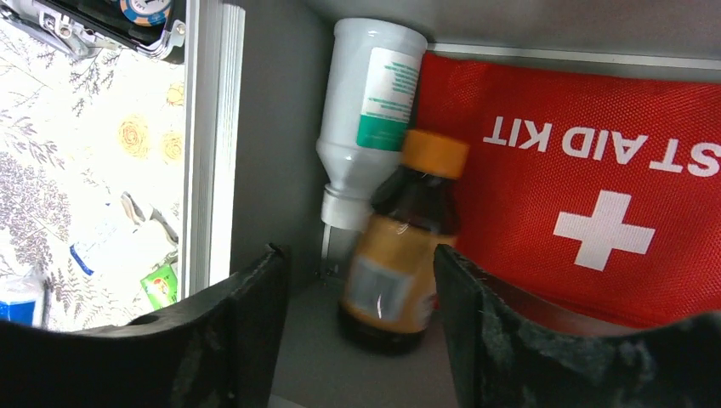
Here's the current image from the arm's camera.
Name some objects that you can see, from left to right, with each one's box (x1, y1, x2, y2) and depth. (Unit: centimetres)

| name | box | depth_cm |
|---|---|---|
| black metal case | [0, 0, 186, 64] | 25.4 |
| green packet | [140, 264, 178, 310] | 27.4 |
| white plastic bottle | [316, 19, 428, 230] | 16.6 |
| red first aid kit | [417, 54, 721, 327] | 15.4 |

